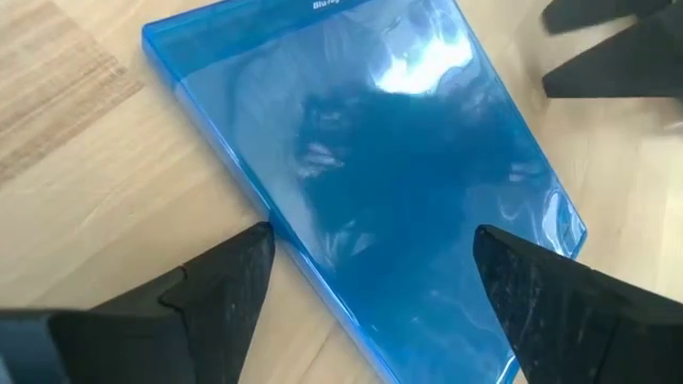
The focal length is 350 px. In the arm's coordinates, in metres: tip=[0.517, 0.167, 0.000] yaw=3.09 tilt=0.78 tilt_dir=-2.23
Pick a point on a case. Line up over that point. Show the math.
Case: pixel (363, 149)
Going straight down, the gripper lands at: (363, 252)
Gap right in the image ≈ 0.000 m
Gap up in the image ≈ 0.036 m
Image right, in the arm's axes = (cos(yaw), sin(yaw)) = (cos(3.09), sin(3.09)) = (-0.999, 0.052)
Image up, in the arm's axes = (-sin(yaw), cos(yaw)) = (-0.052, -0.999)
Move = gap right * image right + gap up * image up = 0.000 * (-0.999, 0.052) + 0.036 * (-0.052, -0.999) = (-0.002, -0.036) m
New position = tip + move = (0.517, 0.167) + (-0.002, -0.036) = (0.515, 0.131) m
Length of the move = sqrt((-0.002)^2 + (-0.036)^2) = 0.036 m
Lined up already (within 0.02 m)? 0.036 >= 0.02, so no
